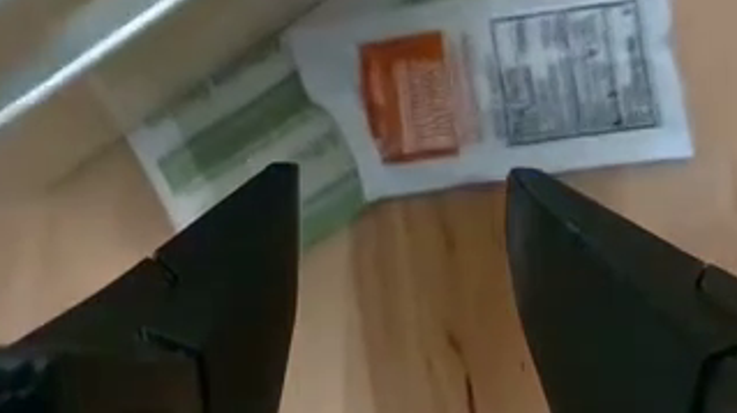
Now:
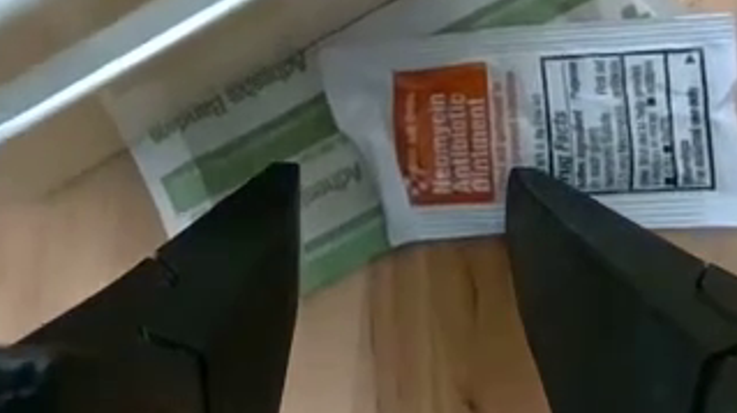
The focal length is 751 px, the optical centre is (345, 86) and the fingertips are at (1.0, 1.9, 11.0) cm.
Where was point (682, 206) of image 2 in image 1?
[629, 144]
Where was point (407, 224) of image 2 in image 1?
[382, 183]
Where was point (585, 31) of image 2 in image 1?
out of view
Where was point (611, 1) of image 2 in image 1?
out of view
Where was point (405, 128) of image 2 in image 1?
[373, 95]
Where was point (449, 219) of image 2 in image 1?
[420, 175]
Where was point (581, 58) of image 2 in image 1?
[527, 18]
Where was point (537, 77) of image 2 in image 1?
[488, 38]
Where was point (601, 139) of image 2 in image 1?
[549, 90]
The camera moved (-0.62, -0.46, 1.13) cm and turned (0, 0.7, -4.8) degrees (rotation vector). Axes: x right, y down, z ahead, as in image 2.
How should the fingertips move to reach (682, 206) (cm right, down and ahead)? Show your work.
Same point in image 1: (629, 144)
Lens distortion: small
Without the rotation = (629, 144) rotated by (0, -0.7, 4.8) degrees = (613, 167)
Parallax in x = 613 - 682 = -69 px
Pixels from centre = 613 - 345 = 268 px
Depth = (focal length · move right - pixels from centre · move ahead) / parallax = (751 · (-0.62) - 268 · 1.13) / (-69) = (-465.62 - 302.84) / (-69) = -768.46 / (-69) = 11.1 cm
Right of the camera = (x - centre x) · depth / focal length = (682 - 345) · 11.1 / 751 = 5.0 cm
Down from the camera = (y - centre y) · depth / focal length = (206 - 86) · 11.1 / 751 = 1.8 cm
Offset = (right, down, depth) - fingertips = (5.0, 1.8, 11.1) - (1.0, 1.9, 11.0) = (4.0, -0.1, 0.1) cm
Would the fingertips close on that exact spot? maybe
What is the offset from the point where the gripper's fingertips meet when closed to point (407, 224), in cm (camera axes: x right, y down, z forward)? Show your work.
Same point in image 1: (382, 183)
Lens distortion: small
Without the rotation = (382, 183) rotated by (0, -0.7, 4.8) degrees = (365, 185)
Parallax in x = 365 - 407 = -42 px
Pixels from centre = 365 - 345 = 20 px
Depth = (focal length · move right - pixels from centre · move ahead) / parallax = (751 · (-0.62) - 20 · 1.13) / (-42) = (-465.62 - 22.6) / (-42) = -488.22 / (-42) = 11.6 cm
Right of the camera = (x - centre x) · depth / focal length = (407 - 345) · 11.6 / 751 = 1.0 cm
Down from the camera = (y - centre y) · depth / focal length = (224 - 86) · 11.6 / 751 = 2.1 cm
Offset = (right, down, depth) - fingertips = (1.0, 2.1, 11.6) - (1.0, 1.9, 11.0) = (0.0, 0.2, 0.6) cm
Would the fingertips close on that exact spot? maybe
